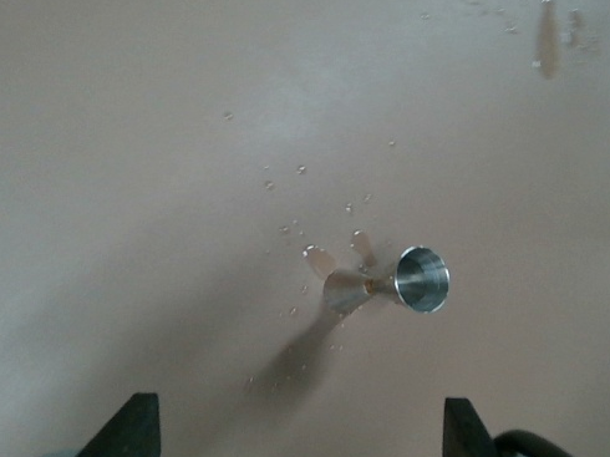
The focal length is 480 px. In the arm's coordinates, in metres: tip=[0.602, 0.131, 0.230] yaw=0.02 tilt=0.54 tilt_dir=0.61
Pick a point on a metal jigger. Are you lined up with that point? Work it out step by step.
Metal jigger: pixel (416, 283)
Where the gripper would land: (184, 377)
Gap right in the image ≈ 0.142 m
Gap up in the image ≈ 0.065 m
Image right, in the arm's axes = (cos(yaw), sin(yaw)) = (cos(0.02), sin(0.02)) = (1.000, 0.020)
Image up, in the arm's axes = (-sin(yaw), cos(yaw)) = (-0.020, 1.000)
Move = gap right × image right + gap up × image up = 0.142 × (1.000, 0.020) + 0.065 × (-0.020, 1.000) = (0.141, 0.068) m
Goal = tip + move = (0.602, 0.131) + (0.141, 0.068) = (0.743, 0.199) m
Distance to move = √(0.141² + 0.068²) = 0.157 m
Lined up (within 0.02 m)? 0.157 ≥ 0.02, so no
